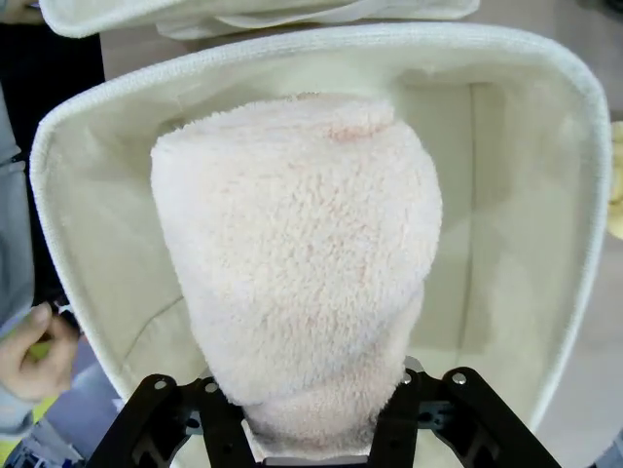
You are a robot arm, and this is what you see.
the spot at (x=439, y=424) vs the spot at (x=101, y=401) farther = The spot at (x=101, y=401)
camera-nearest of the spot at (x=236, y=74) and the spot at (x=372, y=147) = The spot at (x=372, y=147)
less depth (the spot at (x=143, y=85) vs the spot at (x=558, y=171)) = The spot at (x=143, y=85)
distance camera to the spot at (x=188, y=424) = 96 millimetres
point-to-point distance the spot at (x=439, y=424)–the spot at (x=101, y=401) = 2254 millimetres
